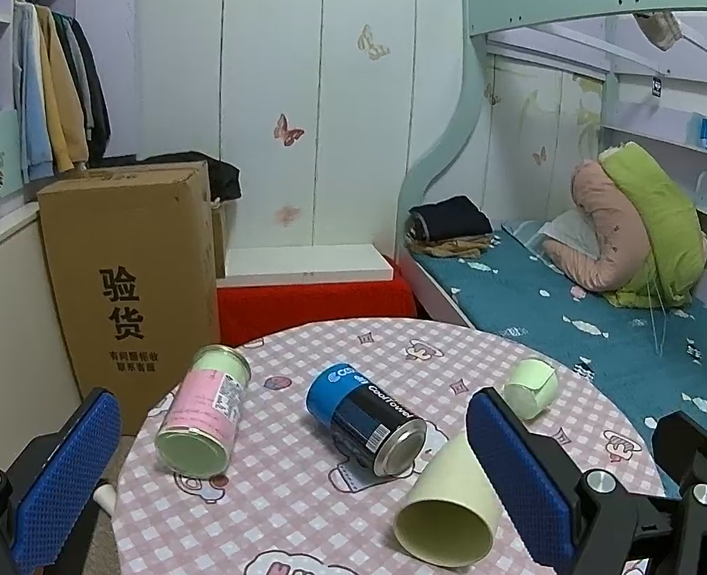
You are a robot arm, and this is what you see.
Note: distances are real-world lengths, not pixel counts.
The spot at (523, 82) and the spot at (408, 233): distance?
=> 3.1 ft
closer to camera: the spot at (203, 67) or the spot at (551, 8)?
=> the spot at (551, 8)
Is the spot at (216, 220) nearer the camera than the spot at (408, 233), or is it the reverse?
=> the spot at (216, 220)
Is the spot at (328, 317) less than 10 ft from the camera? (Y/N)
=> Y
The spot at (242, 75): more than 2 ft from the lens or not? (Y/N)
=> Y
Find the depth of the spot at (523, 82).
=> 5.8 ft
